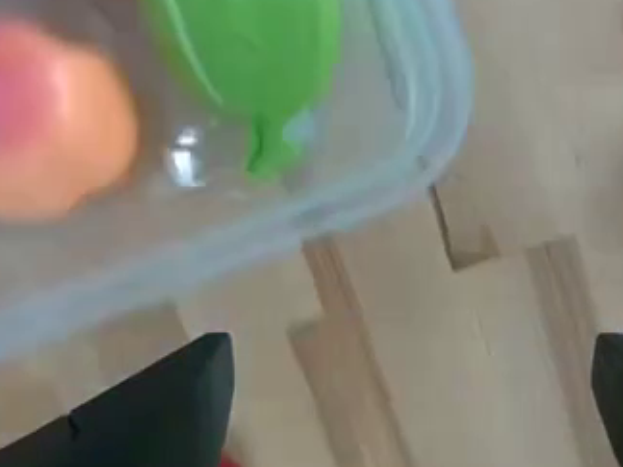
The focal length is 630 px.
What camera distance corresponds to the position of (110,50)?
196mm

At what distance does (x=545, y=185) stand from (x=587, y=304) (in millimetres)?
43

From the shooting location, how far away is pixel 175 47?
0.509 ft

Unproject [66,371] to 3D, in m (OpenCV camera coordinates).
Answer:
(-0.076, 0.043, 0.202)

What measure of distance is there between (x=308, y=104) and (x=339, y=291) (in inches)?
2.66

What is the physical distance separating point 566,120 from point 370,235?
0.246 ft

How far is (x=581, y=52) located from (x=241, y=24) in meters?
0.12

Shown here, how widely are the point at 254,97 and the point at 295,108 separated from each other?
0.01m

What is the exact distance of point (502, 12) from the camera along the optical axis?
0.649 feet

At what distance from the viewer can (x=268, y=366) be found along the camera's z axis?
20.3 cm

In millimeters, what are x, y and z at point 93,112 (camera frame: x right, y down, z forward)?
(-54, -30, 163)

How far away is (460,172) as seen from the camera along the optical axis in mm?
200

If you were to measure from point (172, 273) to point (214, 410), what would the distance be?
0.11 metres

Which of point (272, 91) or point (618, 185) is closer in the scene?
point (272, 91)

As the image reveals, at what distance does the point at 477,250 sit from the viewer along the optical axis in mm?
202

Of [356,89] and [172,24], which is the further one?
[356,89]

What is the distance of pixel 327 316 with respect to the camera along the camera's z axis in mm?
202

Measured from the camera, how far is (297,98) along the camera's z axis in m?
0.16

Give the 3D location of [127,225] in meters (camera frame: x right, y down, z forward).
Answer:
(-0.056, -0.002, 0.200)

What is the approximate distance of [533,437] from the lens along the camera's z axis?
0.20m
